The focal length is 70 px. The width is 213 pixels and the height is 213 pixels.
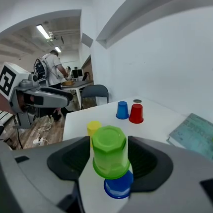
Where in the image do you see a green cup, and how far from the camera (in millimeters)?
(109,152), 85 millimeters

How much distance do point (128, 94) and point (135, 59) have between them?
370 mm

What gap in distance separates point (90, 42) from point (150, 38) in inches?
40.58

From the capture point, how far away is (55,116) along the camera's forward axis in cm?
183.3

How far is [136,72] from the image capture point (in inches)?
23.08

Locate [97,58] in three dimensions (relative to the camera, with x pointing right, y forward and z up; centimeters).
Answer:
(-15.2, 103.3, 74.7)

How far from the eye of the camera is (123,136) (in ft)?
0.32

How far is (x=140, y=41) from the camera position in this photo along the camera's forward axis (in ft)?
1.39

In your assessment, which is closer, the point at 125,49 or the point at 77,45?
the point at 125,49

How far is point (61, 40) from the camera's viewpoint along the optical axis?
8.933 ft

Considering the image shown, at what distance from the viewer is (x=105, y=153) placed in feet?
0.28

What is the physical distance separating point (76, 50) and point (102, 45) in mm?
4648

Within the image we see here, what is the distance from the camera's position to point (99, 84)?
1.15 metres

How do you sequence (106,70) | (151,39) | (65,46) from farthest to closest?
1. (65,46)
2. (106,70)
3. (151,39)

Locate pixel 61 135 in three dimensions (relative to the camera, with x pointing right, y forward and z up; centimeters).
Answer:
(-93.3, 139.8, -60.8)

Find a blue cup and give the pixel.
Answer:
(118, 185)

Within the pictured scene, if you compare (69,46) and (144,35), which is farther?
(69,46)

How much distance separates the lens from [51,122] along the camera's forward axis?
5.965ft

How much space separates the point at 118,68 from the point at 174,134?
33.48 inches
